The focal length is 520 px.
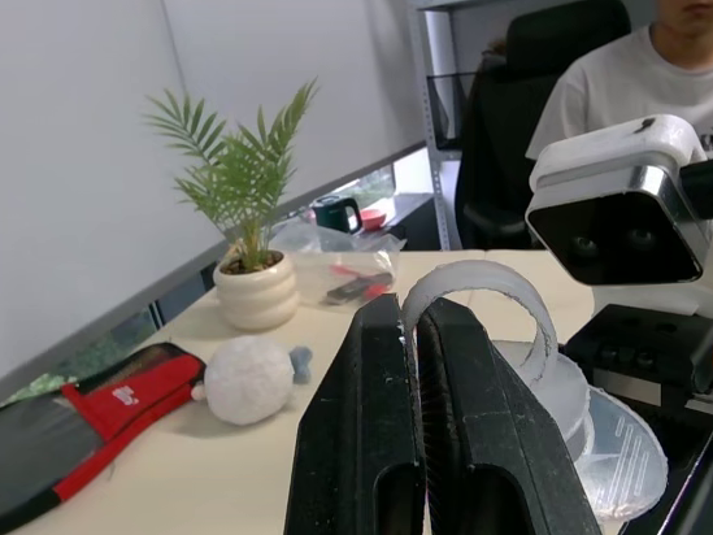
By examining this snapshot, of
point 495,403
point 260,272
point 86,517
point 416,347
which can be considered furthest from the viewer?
point 260,272

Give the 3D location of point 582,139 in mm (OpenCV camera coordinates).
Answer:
(68, -39, 154)

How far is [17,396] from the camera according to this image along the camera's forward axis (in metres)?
0.646

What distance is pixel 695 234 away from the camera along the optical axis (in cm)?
13.8

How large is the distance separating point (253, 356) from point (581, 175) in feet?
1.137

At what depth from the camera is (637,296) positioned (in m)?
0.165

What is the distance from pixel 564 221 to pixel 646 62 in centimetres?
107.8

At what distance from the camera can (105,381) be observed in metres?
0.508

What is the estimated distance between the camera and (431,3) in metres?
1.547

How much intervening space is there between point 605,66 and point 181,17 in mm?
844

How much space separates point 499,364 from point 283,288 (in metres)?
0.543

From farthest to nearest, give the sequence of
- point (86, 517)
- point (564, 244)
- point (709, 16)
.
1. point (709, 16)
2. point (86, 517)
3. point (564, 244)

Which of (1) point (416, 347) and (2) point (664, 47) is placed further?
(2) point (664, 47)

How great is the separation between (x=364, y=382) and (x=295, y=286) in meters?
0.564

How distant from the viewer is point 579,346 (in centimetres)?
15.7

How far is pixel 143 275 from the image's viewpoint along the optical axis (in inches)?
33.23

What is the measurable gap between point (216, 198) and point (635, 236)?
1.535ft

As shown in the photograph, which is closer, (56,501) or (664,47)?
(56,501)

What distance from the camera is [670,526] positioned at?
0.382ft

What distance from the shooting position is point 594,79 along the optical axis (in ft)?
3.488

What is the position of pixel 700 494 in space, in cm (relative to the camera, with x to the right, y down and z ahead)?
(8.3, 5.5, 12.2)

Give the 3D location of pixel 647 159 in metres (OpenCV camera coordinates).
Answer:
(0.077, -0.029, 0.135)

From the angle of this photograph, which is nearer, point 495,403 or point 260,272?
point 495,403
